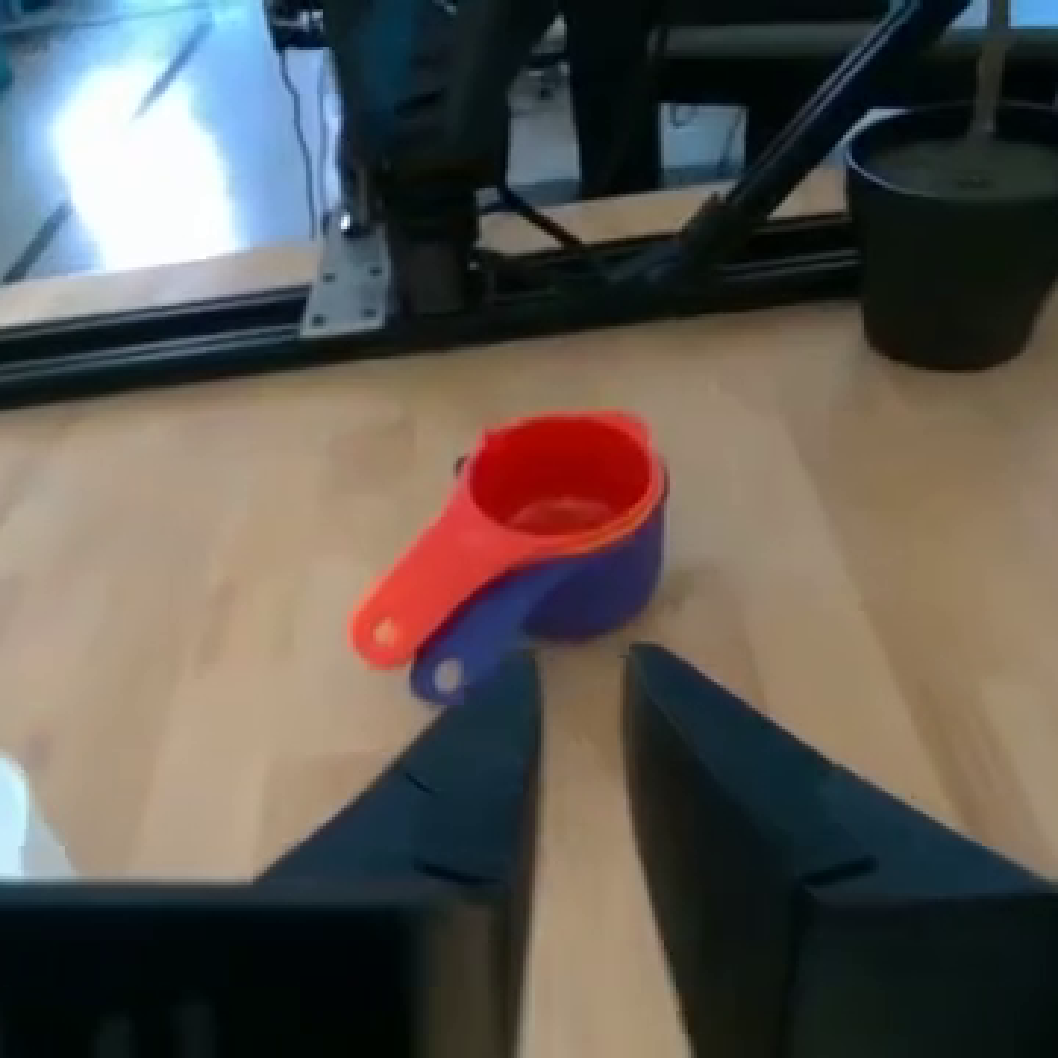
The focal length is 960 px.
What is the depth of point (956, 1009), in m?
0.044
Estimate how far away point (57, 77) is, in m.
4.762
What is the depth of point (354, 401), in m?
0.542
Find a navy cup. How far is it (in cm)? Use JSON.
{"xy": [583, 577], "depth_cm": 35.0}
